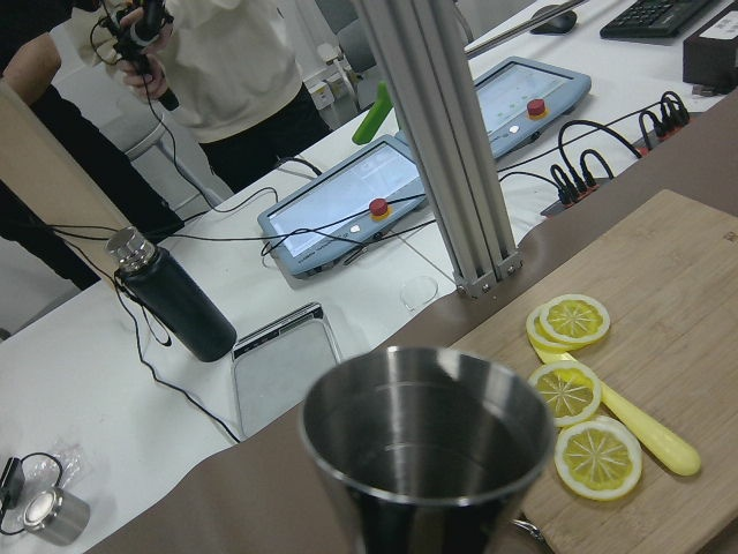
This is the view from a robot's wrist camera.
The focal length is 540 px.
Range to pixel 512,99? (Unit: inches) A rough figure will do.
37
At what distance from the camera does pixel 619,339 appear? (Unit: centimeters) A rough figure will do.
45
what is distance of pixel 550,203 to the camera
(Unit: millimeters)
762
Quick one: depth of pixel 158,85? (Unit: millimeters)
1030
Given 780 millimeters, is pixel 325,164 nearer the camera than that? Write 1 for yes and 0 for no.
0
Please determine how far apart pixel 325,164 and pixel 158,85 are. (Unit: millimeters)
351
